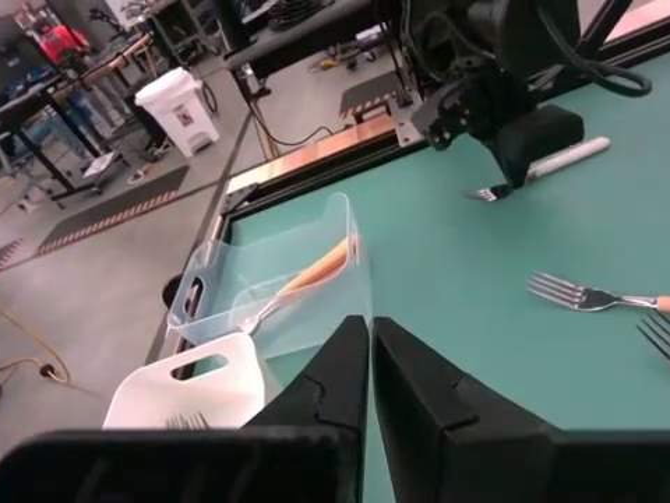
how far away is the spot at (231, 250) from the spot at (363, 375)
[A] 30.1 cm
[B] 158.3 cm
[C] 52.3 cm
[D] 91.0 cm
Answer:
[C] 52.3 cm
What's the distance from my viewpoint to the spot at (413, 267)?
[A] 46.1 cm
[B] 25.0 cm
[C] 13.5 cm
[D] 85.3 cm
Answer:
[A] 46.1 cm
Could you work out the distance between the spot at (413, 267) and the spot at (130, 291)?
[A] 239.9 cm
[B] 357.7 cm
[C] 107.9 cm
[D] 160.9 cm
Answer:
[A] 239.9 cm
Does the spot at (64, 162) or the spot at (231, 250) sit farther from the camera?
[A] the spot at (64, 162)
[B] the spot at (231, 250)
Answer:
[A] the spot at (64, 162)
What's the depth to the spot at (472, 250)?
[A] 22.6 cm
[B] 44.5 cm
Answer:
[B] 44.5 cm
